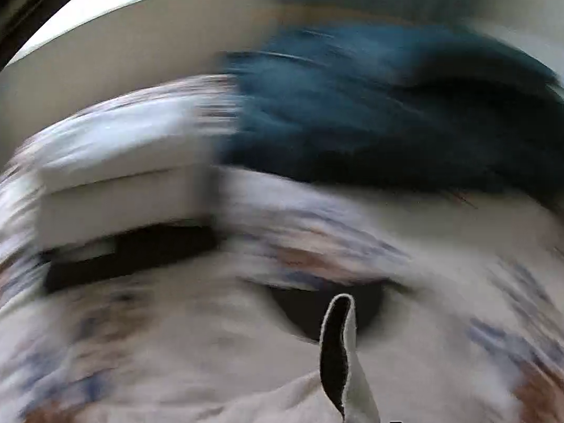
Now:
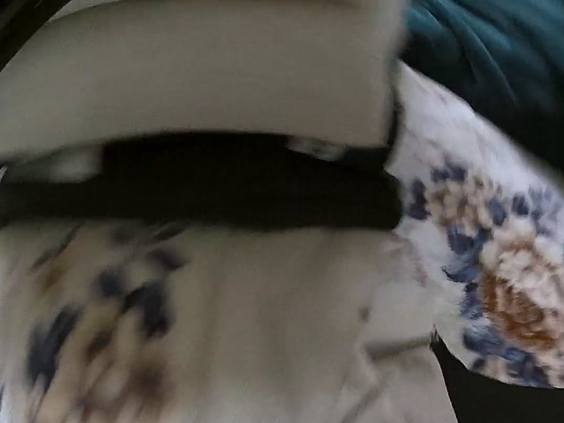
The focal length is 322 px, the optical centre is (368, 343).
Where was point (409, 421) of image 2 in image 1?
[247, 320]
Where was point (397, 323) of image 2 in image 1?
[238, 281]
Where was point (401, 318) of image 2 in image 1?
[240, 279]
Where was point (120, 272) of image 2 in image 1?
[118, 293]
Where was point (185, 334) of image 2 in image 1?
[147, 307]
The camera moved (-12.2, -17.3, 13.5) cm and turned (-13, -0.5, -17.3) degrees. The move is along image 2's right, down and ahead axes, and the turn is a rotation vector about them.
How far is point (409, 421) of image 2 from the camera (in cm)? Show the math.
In image 1: (247, 320)
Lens distortion: too large to triangulate
Depth ≈ 16.9 cm
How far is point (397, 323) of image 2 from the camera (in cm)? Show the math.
In image 1: (238, 281)
Lens distortion: too large to triangulate
Depth ≈ 17.7 cm
